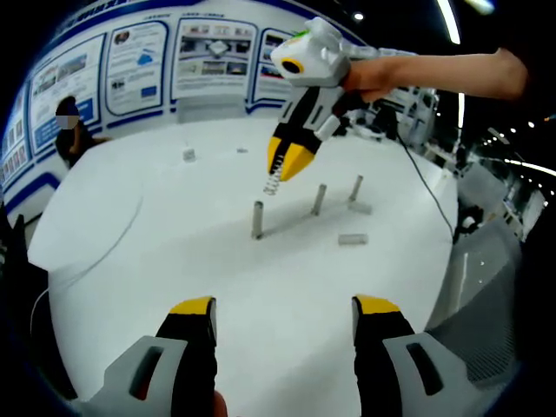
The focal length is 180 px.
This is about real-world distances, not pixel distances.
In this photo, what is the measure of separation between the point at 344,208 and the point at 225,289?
0.883 feet

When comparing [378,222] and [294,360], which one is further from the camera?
[378,222]

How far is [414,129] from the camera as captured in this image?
2355mm

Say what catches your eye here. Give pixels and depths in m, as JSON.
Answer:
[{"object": "held spring", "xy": [274, 180], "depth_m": 0.231}]

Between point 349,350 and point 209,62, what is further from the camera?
point 209,62

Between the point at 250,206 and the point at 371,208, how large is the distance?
0.245m

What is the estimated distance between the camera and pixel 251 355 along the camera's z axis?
0.136 m

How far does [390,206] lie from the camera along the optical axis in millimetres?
397

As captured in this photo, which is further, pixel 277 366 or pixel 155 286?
pixel 155 286

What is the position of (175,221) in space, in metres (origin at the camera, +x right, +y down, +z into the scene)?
(-0.169, 0.014, 0.261)

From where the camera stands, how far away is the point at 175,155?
46.1 centimetres

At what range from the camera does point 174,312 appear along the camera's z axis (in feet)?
0.229

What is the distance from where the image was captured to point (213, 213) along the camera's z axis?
0.290m

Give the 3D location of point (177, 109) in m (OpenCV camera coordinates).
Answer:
(-0.568, -0.562, 0.778)

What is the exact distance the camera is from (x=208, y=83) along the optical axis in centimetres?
157.8

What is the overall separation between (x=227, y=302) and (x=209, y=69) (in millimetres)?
2236

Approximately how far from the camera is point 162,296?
0.163 metres

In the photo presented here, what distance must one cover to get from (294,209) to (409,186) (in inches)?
19.53
